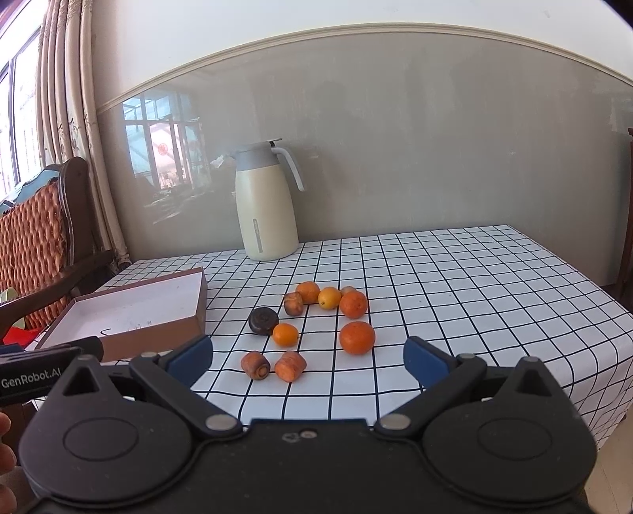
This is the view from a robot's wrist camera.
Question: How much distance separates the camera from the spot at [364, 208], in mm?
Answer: 747 millimeters

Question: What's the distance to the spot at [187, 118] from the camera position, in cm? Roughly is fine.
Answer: 71 centimeters

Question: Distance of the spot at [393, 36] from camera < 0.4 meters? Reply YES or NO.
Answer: NO

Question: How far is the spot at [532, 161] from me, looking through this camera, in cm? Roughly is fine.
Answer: 62 centimeters

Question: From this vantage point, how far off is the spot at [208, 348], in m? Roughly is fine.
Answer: 0.12 meters

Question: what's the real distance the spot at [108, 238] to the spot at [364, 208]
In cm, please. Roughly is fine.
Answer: 83 centimeters

